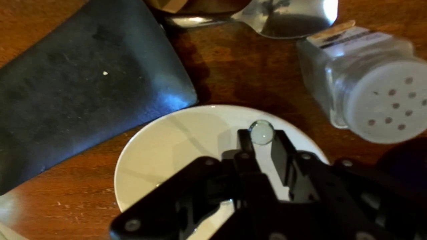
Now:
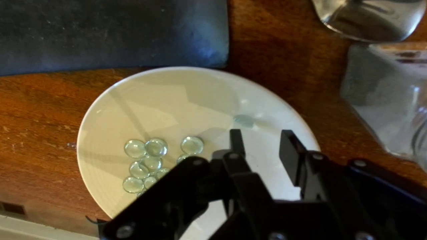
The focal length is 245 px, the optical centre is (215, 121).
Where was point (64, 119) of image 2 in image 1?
[105, 184]
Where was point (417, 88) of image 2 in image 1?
[329, 70]
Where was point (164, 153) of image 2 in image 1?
hidden
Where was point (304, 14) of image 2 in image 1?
[248, 35]
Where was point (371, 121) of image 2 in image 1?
[322, 103]
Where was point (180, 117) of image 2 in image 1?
[188, 152]
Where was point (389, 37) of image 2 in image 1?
[318, 27]
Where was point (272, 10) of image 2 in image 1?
[222, 43]
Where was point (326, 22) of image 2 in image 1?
[263, 34]
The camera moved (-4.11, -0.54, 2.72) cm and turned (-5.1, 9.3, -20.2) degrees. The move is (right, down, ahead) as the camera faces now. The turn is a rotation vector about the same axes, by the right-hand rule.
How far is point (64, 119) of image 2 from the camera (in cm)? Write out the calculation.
In image 1: (105, 184)
Lens distortion: small
Without the rotation = (105, 184) rotated by (5.1, -9.3, 20.2) degrees = (42, 114)
Disparity in x = 42 - 64 = -22 px
Pixels from centre = 42 - 215 = -173 px
Depth = (focal length × move right - pixels from centre × move ahead) / disparity = (245 × (-4.11) - (-173) × 2.72) / (-22) = (-1006.95 - (-470.56)) / (-22) = -536.39 / (-22) = 24.4 cm
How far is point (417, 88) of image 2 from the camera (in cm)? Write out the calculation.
In image 1: (329, 70)
Lens distortion: small
Without the rotation = (329, 70) rotated by (5.1, -9.3, 20.2) degrees = (299, 85)
Disparity in x = 299 - 417 = -118 px
Pixels from centre = 299 - 215 = 84 px
Depth = (focal length × move right - pixels from centre × move ahead) / disparity = (245 × (-4.11) - 84 × 2.72) / (-118) = (-1006.95 - 228.48) / (-118) = -1235.43 / (-118) = 10.5 cm
